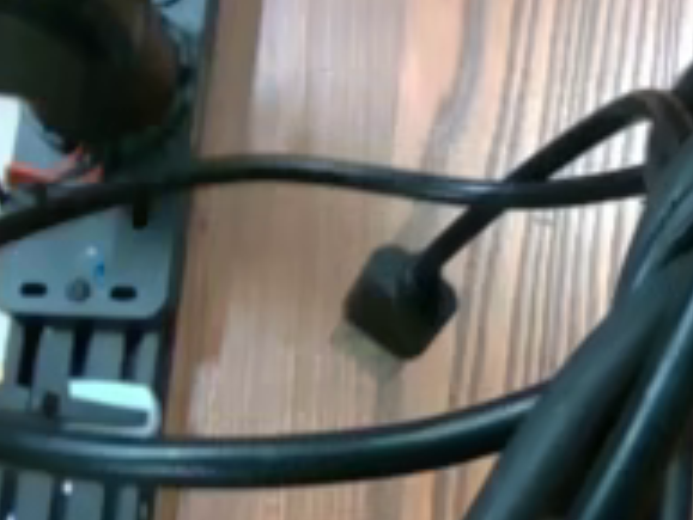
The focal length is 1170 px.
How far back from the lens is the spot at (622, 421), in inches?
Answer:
From the viewpoint of this photo, the spot at (622, 421) is 3.5 in away.
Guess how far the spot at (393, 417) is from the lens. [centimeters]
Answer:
The z-distance from the camera to the spot at (393, 417) is 47.9 cm.
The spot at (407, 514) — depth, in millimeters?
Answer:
Looking through the camera, the spot at (407, 514) is about 465 mm away.
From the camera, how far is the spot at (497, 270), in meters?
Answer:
Along the camera's viewing axis, the spot at (497, 270) is 0.492 m out.
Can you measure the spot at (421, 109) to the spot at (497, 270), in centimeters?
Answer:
The segment joining the spot at (421, 109) and the spot at (497, 270) has a length of 8.2 cm.
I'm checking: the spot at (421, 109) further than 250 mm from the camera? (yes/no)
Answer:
yes
